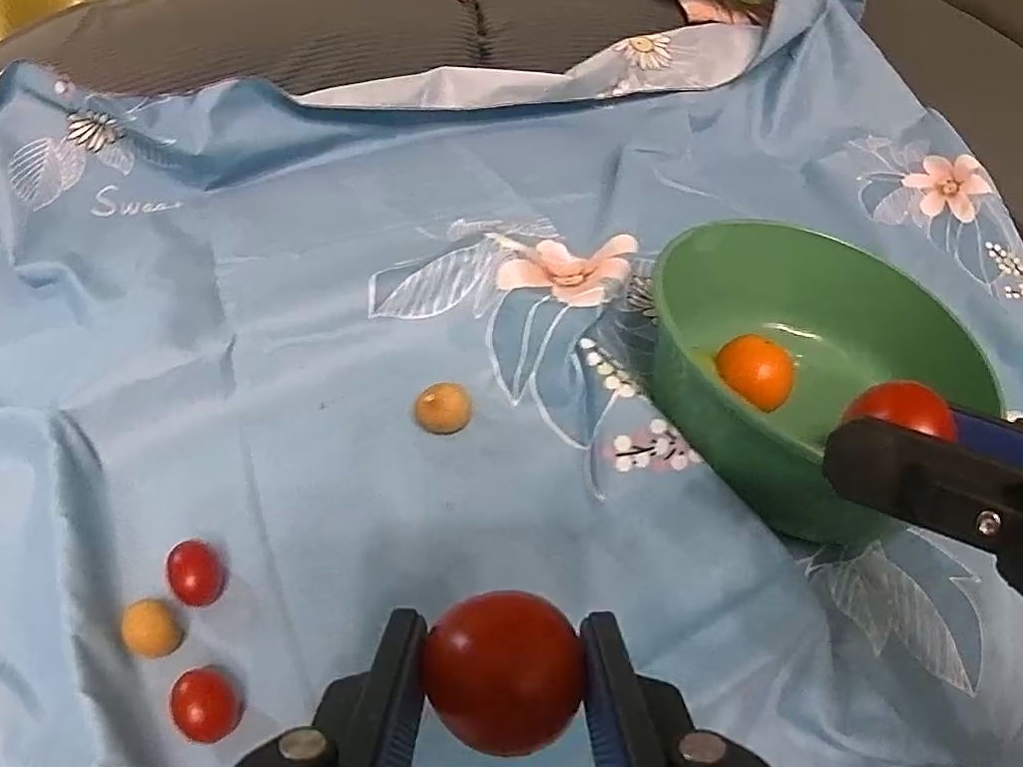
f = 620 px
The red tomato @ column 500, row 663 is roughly 2.9 centimetres across.
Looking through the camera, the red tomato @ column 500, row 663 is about 10.2 centimetres away.
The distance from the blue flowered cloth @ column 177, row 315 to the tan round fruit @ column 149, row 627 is 18.7 centimetres.
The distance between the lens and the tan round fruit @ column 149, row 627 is 21.6 centimetres.
